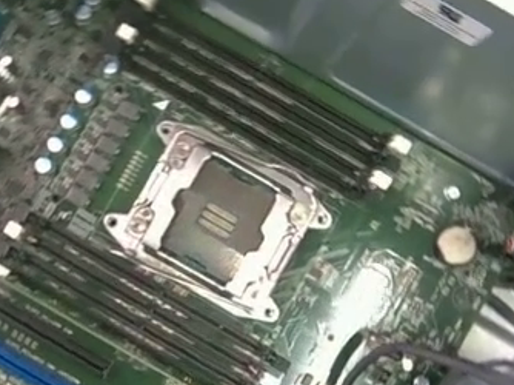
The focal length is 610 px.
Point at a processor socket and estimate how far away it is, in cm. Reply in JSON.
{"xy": [220, 219], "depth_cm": 31.5}
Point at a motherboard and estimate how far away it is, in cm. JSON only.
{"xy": [162, 219], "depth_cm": 30.9}
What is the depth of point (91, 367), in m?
0.305
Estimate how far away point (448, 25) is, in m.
0.210
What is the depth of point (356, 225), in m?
0.316
